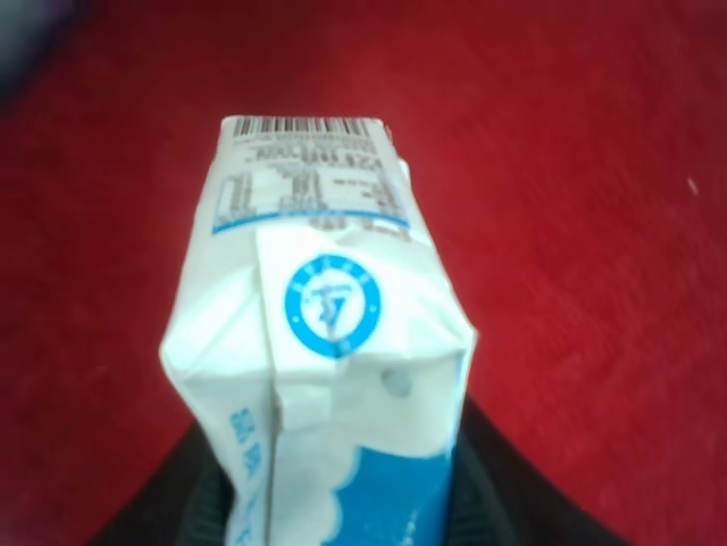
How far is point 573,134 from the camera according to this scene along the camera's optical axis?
1.069 ft

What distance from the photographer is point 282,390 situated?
8.9 centimetres

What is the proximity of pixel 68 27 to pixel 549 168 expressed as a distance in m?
0.22

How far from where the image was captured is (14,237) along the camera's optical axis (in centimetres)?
29.9

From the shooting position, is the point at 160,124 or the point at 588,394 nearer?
the point at 160,124

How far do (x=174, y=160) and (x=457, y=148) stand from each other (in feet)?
0.41

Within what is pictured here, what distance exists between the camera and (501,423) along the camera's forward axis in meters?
0.34

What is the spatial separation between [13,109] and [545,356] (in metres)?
0.26

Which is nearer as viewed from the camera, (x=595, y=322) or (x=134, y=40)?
(x=134, y=40)

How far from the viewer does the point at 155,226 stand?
0.31m

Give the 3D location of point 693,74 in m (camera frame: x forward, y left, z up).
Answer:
(0.331, -0.152, 0.100)

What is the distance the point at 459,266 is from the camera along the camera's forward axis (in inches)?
12.83

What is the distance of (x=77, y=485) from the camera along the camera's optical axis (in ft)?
1.03

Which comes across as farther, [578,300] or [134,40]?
[578,300]

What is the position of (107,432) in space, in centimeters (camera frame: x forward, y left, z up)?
(31.4, 11.8, -6.5)

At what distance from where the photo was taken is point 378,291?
3.57 inches

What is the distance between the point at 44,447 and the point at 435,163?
0.708 feet
